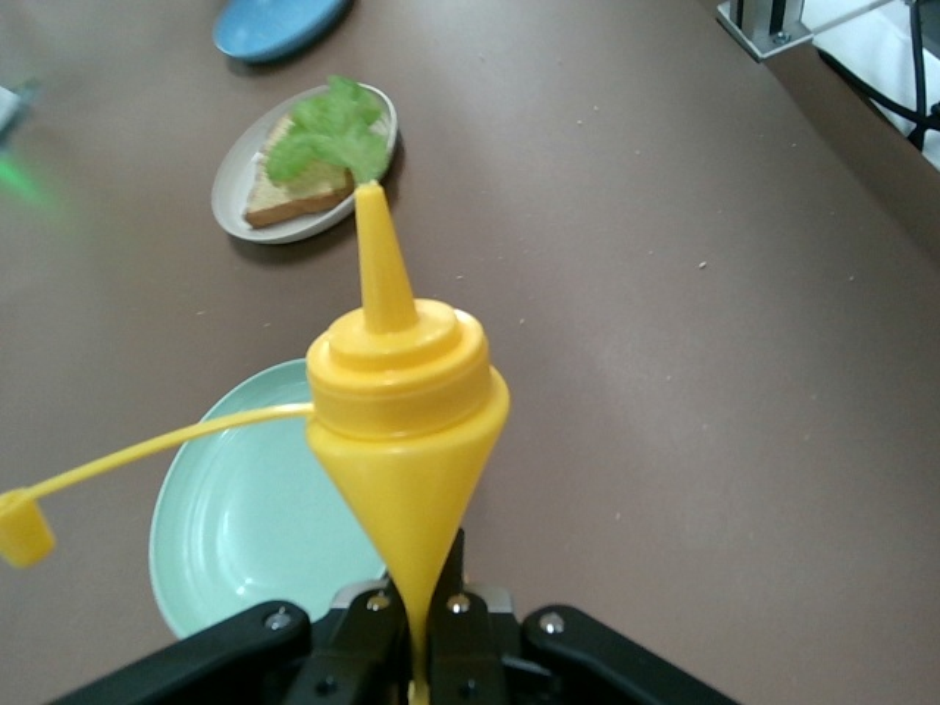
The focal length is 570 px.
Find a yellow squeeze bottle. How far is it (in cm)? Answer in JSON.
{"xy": [409, 392], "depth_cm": 11.1}
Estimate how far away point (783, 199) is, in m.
0.38
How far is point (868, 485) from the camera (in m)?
0.28
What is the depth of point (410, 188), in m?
0.51
